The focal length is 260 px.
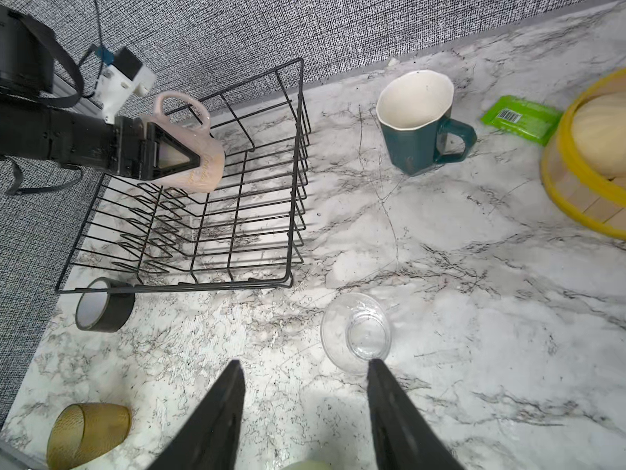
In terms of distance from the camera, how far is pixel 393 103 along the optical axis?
1.104 feet

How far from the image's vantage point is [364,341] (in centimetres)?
33.9

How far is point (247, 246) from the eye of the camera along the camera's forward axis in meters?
0.466

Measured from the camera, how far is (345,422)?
1.035 ft

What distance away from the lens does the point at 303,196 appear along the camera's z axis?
0.458 meters

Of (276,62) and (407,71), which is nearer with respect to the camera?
(407,71)

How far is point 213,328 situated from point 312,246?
206 millimetres

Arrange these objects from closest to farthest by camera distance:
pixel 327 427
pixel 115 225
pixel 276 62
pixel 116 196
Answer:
pixel 327 427 < pixel 276 62 < pixel 115 225 < pixel 116 196

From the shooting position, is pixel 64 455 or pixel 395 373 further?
pixel 64 455

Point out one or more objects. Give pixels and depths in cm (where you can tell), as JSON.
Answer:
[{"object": "small clear glass", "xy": [357, 330]}, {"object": "pale pink mug", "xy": [206, 159], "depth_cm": 37.1}, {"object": "wavy dividers", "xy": [149, 227], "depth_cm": 55.8}]

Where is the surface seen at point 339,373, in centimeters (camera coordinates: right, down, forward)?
(3.2, 16.2, 33.8)

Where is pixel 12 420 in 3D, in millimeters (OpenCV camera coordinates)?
(-619, 356, 527)

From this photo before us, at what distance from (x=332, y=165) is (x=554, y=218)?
0.300 metres

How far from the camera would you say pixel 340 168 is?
450 millimetres

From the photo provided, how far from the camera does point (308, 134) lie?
0.506 metres

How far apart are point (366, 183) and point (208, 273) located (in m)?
0.317

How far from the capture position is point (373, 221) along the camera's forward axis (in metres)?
0.393

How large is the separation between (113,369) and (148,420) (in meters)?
0.133
